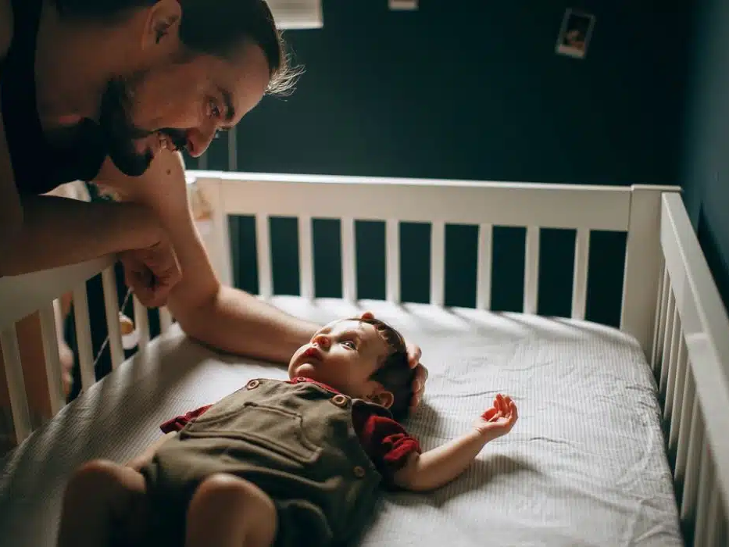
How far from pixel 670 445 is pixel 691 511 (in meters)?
0.23

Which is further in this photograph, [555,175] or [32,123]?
[555,175]

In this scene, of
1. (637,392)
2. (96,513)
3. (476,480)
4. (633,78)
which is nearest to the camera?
(96,513)

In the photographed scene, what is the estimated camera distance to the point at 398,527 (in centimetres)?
108

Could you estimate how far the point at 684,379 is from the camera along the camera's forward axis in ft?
4.25

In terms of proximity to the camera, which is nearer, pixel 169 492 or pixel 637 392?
pixel 169 492

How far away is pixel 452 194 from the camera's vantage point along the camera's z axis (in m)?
1.74

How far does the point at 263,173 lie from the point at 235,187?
491 mm

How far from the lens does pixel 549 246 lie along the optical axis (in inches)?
85.4

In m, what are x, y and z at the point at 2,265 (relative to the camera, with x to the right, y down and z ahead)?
(-0.46, -0.01, 1.06)

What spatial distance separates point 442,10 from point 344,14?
253 millimetres

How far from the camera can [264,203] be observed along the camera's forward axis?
1850mm

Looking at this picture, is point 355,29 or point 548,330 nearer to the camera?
point 548,330

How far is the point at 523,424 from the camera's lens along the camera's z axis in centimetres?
133

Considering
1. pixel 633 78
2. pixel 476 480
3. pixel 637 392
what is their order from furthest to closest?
pixel 633 78 → pixel 637 392 → pixel 476 480

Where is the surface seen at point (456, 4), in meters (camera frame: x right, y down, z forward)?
(0.22, -0.65, 2.06)

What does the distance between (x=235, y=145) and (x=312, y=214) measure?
1.95ft

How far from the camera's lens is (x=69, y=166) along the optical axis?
1166mm

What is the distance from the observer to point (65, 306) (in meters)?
1.92

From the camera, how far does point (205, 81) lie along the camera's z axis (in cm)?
113

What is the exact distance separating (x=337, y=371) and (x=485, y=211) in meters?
0.63

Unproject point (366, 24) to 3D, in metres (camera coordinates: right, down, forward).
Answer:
(0.00, -0.63, 2.15)

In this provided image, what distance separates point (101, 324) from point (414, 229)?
0.85 meters
